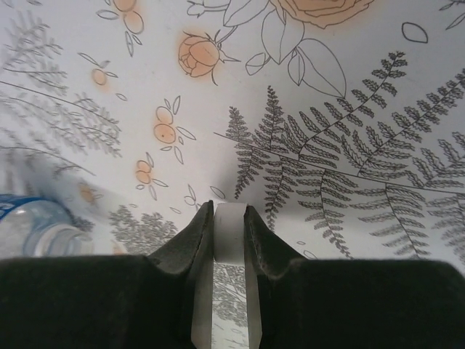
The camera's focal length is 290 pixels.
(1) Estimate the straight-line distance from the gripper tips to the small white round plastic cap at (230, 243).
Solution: About 0.021 m
